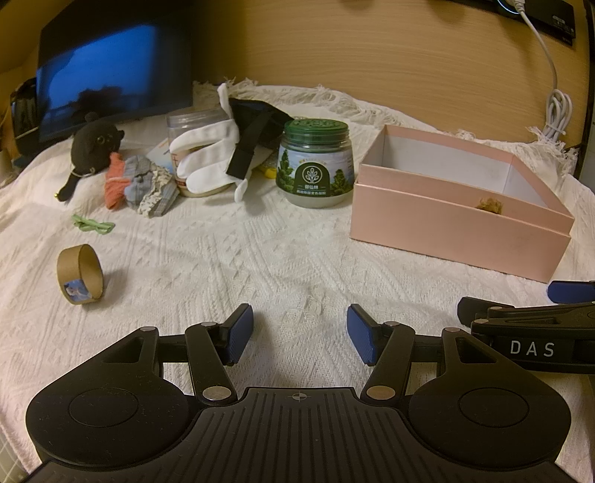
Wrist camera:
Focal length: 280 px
<question>how far past the surface at (223, 385) is the surface at (317, 282), depth-wise
(in cm)</question>
<answer>14.4</answer>
<question>So how far away from us is the surface at (141, 449) in this picture? (in cm)</question>
<answer>3.8</answer>
<question>State how much farther from the camera the surface at (466, 158) is than the surface at (384, 371). (in cm)</question>
<answer>26.1</answer>
<question>What's the camera's distance to the surface at (382, 234)? (in cm)</question>
<answer>24.1</answer>
<question>The surface at (254, 270) is how far from the camera? (in cm)</question>
<answer>21.6</answer>
<question>Distance from the surface at (141, 449) to the surface at (254, 270)? (in cm)</question>
<answer>17.9</answer>
